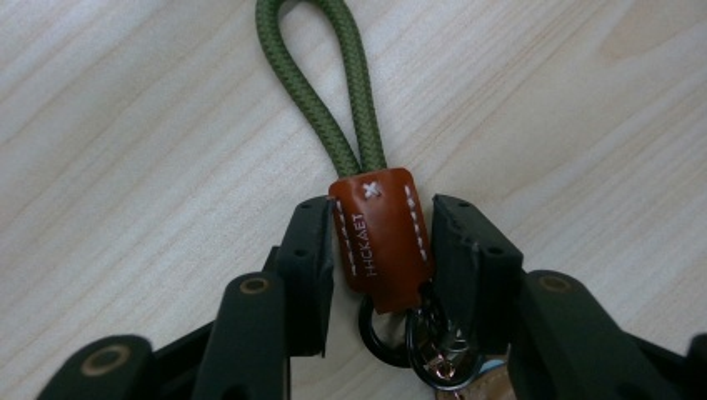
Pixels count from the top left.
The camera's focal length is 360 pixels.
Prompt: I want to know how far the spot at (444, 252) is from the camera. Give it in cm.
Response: Maybe 8.6cm.

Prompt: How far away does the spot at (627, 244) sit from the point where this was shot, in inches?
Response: Its depth is about 4.4in.

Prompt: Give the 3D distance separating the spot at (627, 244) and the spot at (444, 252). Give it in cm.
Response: ~6.9cm

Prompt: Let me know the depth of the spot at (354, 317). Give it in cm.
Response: The spot at (354, 317) sits about 11.1cm away.

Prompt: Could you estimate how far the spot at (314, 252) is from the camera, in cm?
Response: 7.1cm from the camera.

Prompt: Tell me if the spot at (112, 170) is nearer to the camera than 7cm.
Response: no

